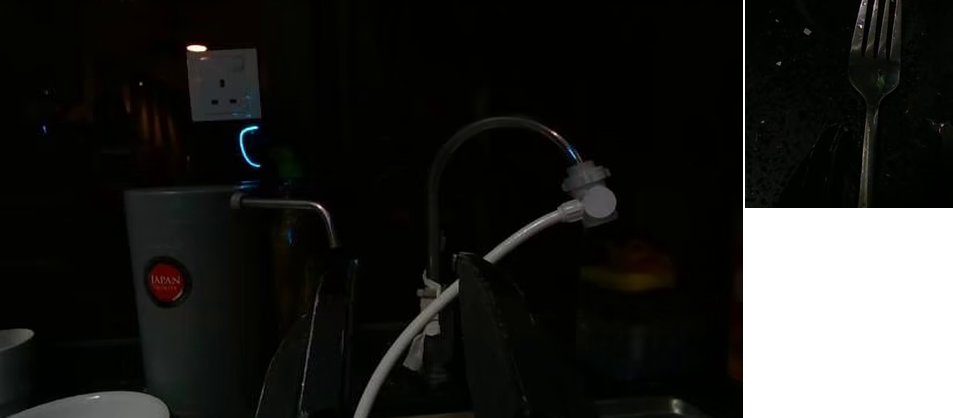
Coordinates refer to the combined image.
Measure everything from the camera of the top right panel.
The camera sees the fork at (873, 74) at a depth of 0.151 meters.
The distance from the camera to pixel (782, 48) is 0.149 meters.
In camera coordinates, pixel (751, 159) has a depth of 0.123 meters.
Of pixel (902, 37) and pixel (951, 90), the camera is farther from pixel (902, 37).
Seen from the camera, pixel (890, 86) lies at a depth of 0.147 meters.
